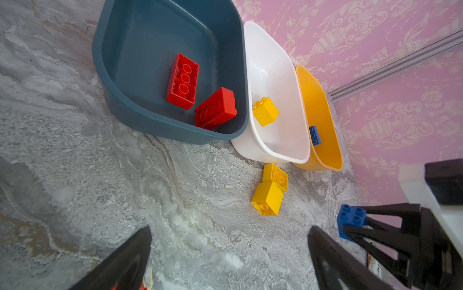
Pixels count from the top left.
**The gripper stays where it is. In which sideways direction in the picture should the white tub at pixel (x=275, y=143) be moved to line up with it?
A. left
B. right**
A

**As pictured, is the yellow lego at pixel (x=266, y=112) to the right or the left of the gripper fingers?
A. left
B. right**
B

